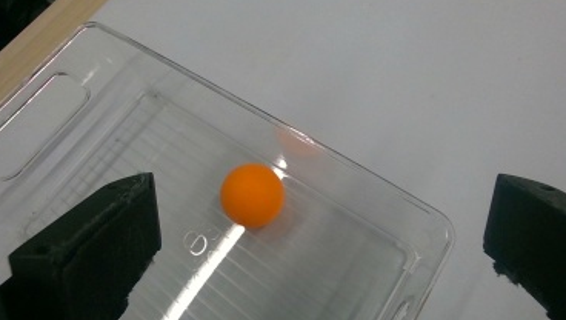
between pixel (239,36) and pixel (34,80) which is further from camera
a: pixel (239,36) b: pixel (34,80)
a
between the tray seen at (365,180) and pixel (451,313) which is further from camera
a: pixel (451,313) b: the tray seen at (365,180)
b
between pixel (80,114) and pixel (457,317) which is further from camera
a: pixel (80,114) b: pixel (457,317)
a
The tray seen at (365,180) to the ball seen at (251,194), how far?
a: 8cm b: 18cm
a
If you stretched a string from pixel (242,279) straight to pixel (239,36), how long would it be?
a: 10cm b: 45cm c: 96cm d: 21cm
d
does the camera sit more than 10cm from the ball seen at (251,194)
a: Yes b: No
a
